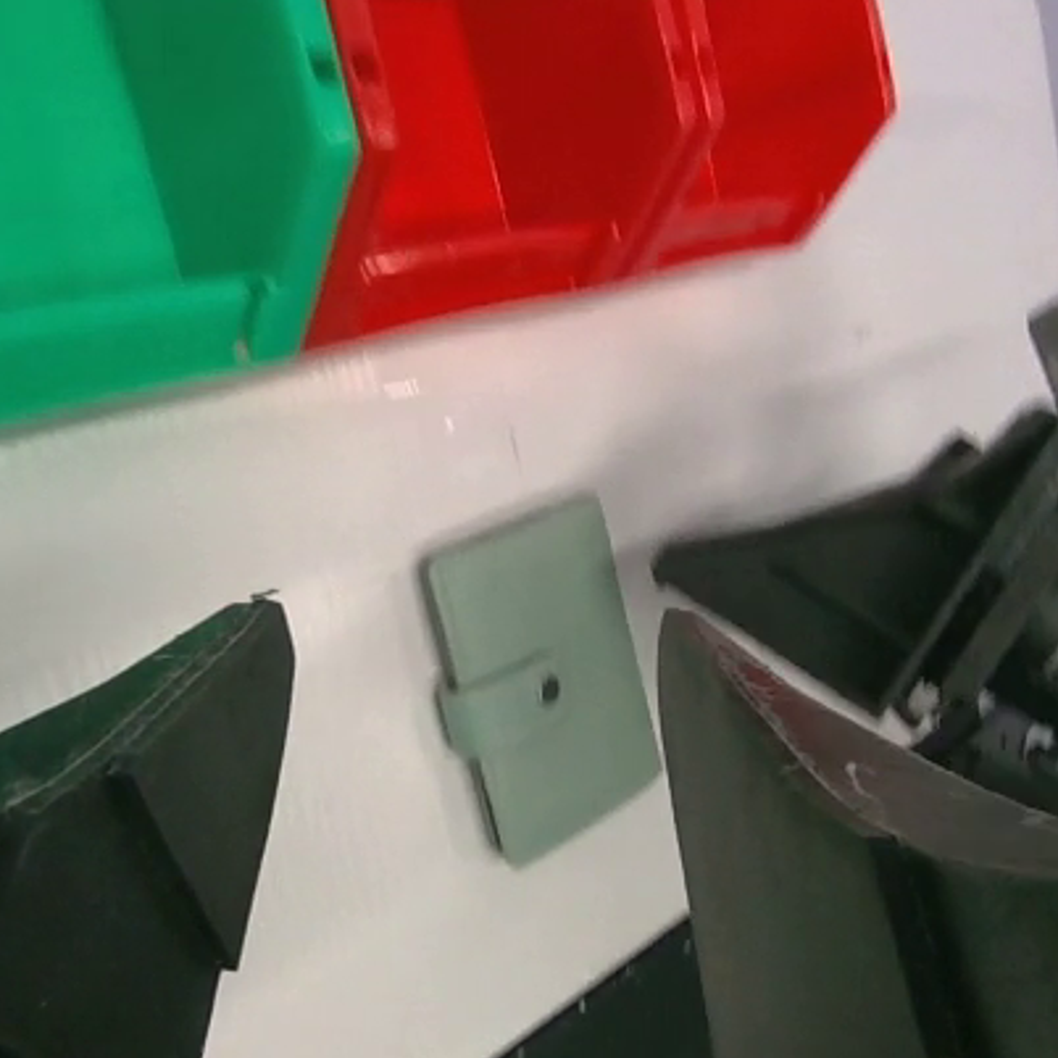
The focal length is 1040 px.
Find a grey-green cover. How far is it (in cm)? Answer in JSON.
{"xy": [546, 701], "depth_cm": 33.6}
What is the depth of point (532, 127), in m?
0.332
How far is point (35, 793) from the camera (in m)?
0.079
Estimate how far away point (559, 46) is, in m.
0.317
